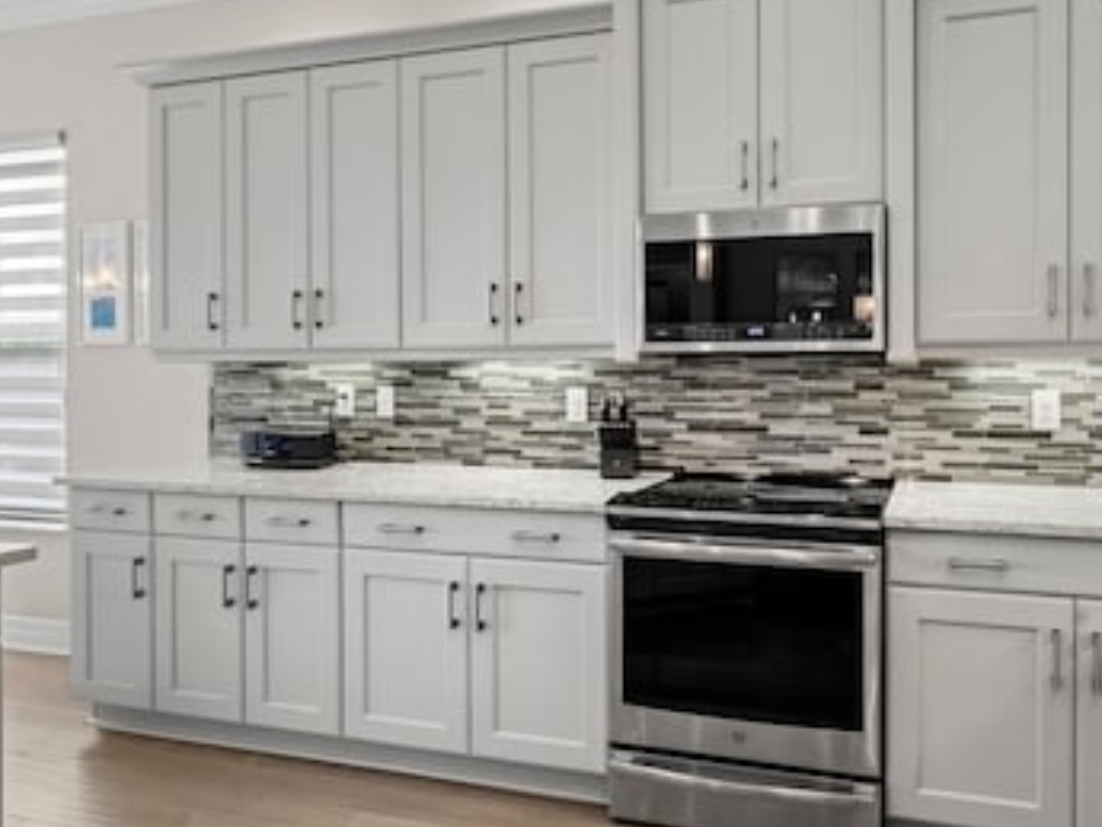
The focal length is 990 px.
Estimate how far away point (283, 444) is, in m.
3.766
